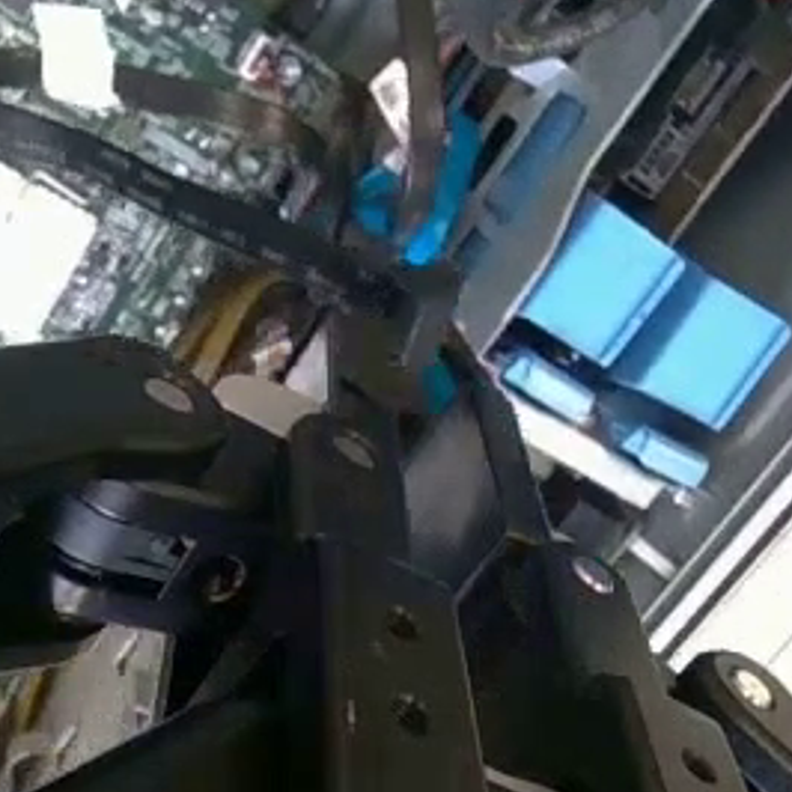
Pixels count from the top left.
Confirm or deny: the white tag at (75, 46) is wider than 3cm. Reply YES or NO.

NO

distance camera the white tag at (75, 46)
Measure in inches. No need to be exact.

9in

